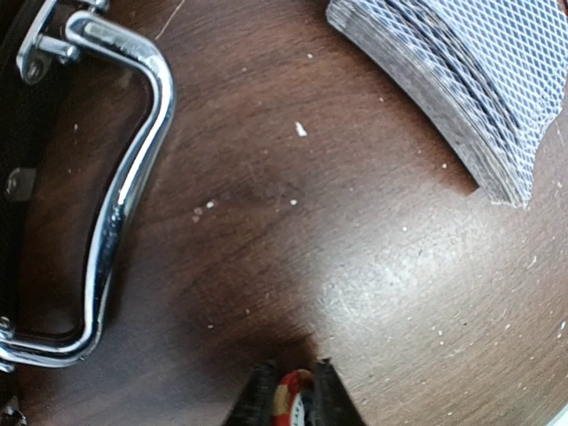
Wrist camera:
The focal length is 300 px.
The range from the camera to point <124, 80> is 0.074 m.
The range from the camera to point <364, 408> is 0.105 m.
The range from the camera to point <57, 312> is 0.081 m.
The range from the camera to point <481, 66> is 0.064 m.
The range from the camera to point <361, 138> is 0.088 m.
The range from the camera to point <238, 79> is 0.080 m.
